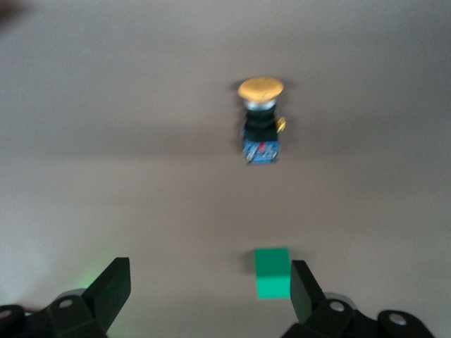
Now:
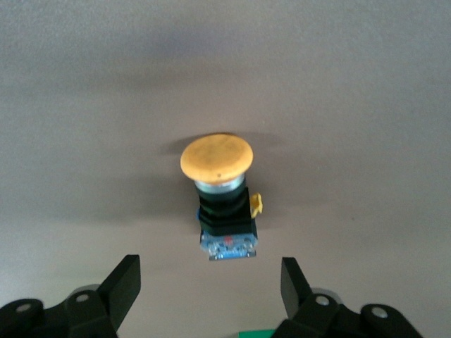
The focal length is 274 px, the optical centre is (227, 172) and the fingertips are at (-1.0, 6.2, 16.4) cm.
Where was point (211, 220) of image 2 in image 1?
[253, 129]
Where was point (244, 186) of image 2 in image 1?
[275, 109]
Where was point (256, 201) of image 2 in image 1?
[280, 122]
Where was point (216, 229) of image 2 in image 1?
[255, 136]
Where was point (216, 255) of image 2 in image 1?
[253, 157]
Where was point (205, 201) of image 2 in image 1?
[250, 116]
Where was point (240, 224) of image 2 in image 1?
[271, 133]
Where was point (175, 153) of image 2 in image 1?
[232, 89]
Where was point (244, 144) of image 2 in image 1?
[278, 81]
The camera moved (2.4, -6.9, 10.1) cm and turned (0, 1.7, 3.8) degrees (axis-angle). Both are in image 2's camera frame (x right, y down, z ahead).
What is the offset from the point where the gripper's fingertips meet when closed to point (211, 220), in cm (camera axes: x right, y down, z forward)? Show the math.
Same point in image 1: (253, 129)
Lens distortion: small
Corrected for the turn = (253, 129) rotated by (0, -1.7, -3.8) degrees = (242, 128)
Parallax in y = 128 - 220 = -92 px
Pixels from centre = 128 - 172 = -44 px
Depth = (focal length * move down - pixels from centre * move ahead) / parallax = (274 * (-6.9) - (-44) * 10.1) / (-92) = (-1890.6 - (-444.4)) / (-92) = -1446.2 / (-92) = 15.7 cm
Right of the camera = (x - centre x) * depth / focal length = (211 - 227) * 15.7 / 274 = -0.9 cm
Down from the camera = (y - centre y) * depth / focal length = (220 - 172) * 15.7 / 274 = 2.8 cm
From the fingertips = (right, down, depth) - fingertips = (-0.9, 2.8, 15.7) - (-1.0, 6.2, 16.4) = (0.1, -3.4, -0.7) cm
Between the fingers? no
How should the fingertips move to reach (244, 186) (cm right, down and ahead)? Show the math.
Same point in image 1: (275, 109)
Lens distortion: small
Corrected for the turn = (275, 109) rotated by (0, -1.7, -3.8) degrees = (262, 107)
Parallax in y = 107 - 186 = -79 px
Pixels from centre = 107 - 172 = -65 px
Depth = (focal length * move down - pixels from centre * move ahead) / parallax = (274 * (-6.9) - (-65) * 10.1) / (-79) = (-1890.6 - (-656.5)) / (-79) = -1234.1 / (-79) = 15.6 cm
Right of the camera = (x - centre x) * depth / focal length = (244 - 227) * 15.6 / 274 = 1.0 cm
Down from the camera = (y - centre y) * depth / focal length = (186 - 172) * 15.6 / 274 = 0.8 cm
From the fingertips = (right, down, depth) - fingertips = (1.0, 0.8, 15.6) - (-1.0, 6.2, 16.4) = (2.0, -5.4, -0.8) cm
Between the fingers? no
